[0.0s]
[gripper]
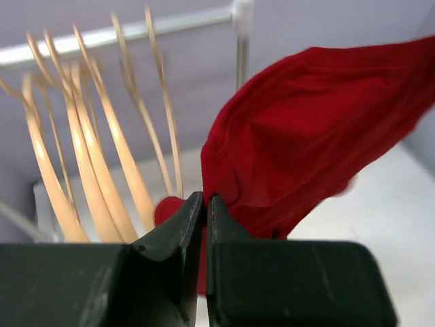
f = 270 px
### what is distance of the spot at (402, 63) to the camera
233 mm

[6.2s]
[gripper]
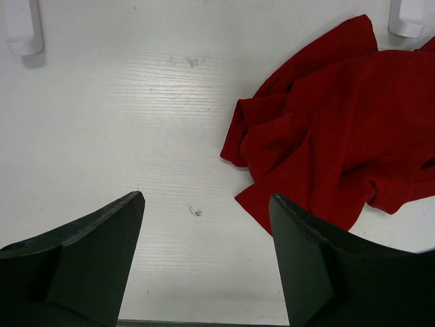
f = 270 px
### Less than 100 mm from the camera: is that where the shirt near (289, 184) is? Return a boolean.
false

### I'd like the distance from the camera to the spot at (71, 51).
331 mm

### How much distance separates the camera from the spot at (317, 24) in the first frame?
659 mm

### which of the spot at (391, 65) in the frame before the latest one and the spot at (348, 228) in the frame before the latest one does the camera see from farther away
the spot at (348, 228) in the frame before the latest one

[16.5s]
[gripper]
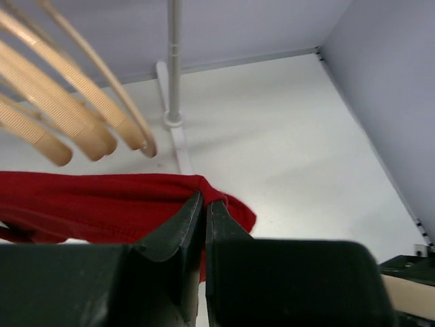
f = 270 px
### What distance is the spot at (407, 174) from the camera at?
767 mm

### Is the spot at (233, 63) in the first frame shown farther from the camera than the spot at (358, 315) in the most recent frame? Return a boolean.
true

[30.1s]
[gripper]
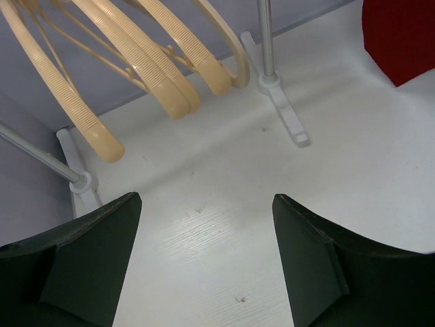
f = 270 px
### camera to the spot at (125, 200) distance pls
127 mm

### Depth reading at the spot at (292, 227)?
110 mm

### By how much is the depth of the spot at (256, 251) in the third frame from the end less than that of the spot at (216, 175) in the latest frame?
252 mm

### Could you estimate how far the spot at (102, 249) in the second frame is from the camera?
98 mm

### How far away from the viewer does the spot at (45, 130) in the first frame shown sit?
669 mm

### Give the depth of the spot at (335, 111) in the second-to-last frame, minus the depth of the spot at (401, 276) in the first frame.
220 mm

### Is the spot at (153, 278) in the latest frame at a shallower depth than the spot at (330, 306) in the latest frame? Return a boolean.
false

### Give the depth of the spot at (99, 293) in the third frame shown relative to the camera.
37 mm

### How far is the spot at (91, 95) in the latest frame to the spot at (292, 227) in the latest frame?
733 mm

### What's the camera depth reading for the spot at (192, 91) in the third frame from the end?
333 mm

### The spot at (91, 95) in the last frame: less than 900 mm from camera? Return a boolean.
true

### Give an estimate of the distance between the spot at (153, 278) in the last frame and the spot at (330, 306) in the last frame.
503 mm

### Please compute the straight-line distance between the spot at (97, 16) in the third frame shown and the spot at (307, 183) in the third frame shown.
642 mm

